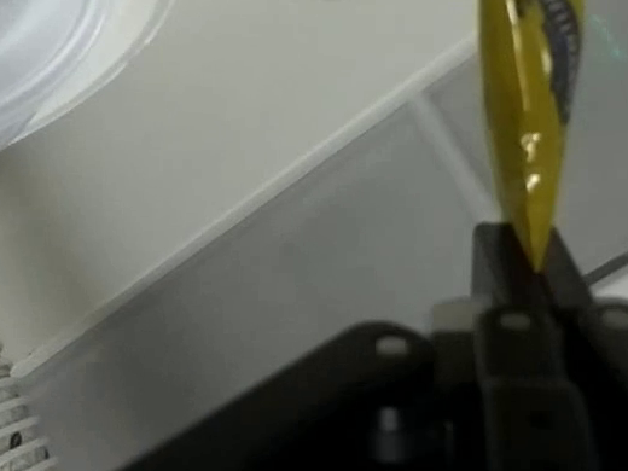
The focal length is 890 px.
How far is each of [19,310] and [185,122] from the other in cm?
14.1

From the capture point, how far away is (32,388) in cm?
47.3

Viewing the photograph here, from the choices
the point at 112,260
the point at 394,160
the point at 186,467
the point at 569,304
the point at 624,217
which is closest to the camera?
the point at 186,467

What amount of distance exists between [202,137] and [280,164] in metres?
0.039

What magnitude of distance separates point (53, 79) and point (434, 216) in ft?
0.531

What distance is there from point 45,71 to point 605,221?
8.30 inches

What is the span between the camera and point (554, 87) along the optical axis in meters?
0.138

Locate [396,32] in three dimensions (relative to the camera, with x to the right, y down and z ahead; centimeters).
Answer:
(3.4, -8.2, 35.2)

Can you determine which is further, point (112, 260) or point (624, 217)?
point (112, 260)

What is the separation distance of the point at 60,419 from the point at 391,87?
24.7 cm

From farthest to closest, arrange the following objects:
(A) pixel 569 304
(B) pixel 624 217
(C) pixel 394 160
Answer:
(C) pixel 394 160 → (B) pixel 624 217 → (A) pixel 569 304

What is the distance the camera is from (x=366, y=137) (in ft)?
1.223

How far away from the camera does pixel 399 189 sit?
0.371m

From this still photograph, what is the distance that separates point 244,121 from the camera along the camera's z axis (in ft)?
1.274

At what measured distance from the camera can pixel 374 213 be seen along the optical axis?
0.378 meters

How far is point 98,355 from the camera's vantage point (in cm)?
45.2

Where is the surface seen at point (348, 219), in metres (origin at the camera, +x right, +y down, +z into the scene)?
(0.015, -0.007, 0.383)

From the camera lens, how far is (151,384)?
1.450ft

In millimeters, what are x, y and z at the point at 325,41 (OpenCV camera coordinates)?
(5, -81, 364)

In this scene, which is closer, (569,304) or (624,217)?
(569,304)

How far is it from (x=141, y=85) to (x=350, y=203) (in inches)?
4.38

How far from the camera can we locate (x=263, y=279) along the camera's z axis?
1.334 feet

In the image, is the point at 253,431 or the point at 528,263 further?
the point at 528,263
